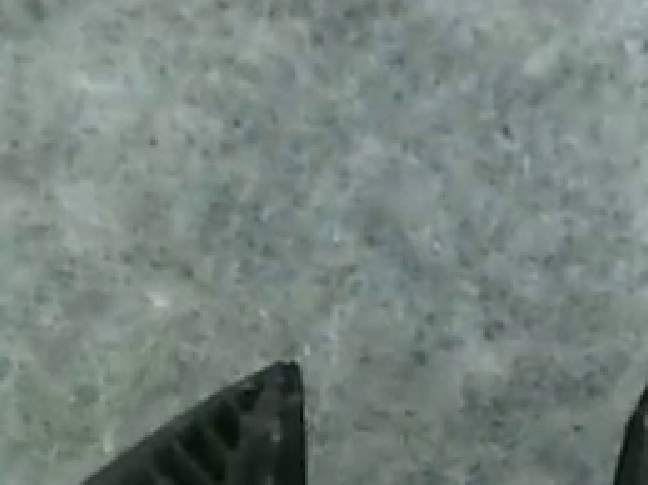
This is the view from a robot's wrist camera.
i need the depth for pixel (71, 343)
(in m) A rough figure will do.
About 0.13 m.
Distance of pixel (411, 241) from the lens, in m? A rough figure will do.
About 0.13 m.
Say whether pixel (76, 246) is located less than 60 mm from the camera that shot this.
Nope.
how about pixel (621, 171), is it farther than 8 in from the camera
Nope.
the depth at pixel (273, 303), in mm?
About 131 mm.
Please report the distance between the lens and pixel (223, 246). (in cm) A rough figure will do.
About 13 cm.
